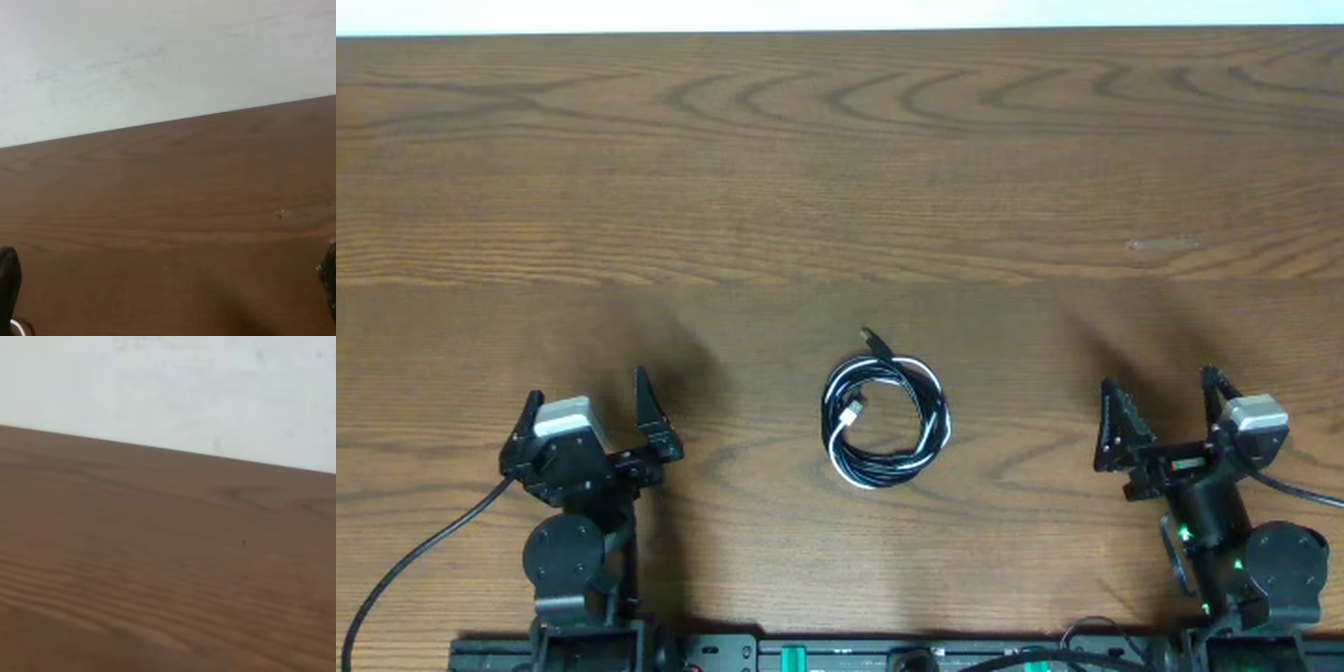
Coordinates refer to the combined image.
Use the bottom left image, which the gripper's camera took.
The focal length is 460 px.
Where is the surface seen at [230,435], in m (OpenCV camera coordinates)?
(0.079, -0.086, 0.596)

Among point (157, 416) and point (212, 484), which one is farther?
point (157, 416)

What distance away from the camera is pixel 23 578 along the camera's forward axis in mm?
364

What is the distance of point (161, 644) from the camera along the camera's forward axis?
316 mm

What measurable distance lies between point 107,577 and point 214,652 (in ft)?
0.368

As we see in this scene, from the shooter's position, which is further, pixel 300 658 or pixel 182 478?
pixel 182 478

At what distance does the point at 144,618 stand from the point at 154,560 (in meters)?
0.073

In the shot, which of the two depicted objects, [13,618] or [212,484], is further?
[212,484]

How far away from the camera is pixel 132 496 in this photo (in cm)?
50.2

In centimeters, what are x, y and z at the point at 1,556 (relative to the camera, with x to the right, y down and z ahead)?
(-14.5, 4.6, 38.8)

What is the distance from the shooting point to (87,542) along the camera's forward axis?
0.418m

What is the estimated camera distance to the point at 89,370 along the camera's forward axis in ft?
1.929

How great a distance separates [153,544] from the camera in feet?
1.396

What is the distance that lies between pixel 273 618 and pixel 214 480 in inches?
9.24

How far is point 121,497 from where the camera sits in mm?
496

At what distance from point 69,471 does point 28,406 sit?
0.478 feet

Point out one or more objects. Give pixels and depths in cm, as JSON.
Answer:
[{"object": "white wall", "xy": [257, 363], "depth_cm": 55.0}]

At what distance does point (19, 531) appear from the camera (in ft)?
1.394
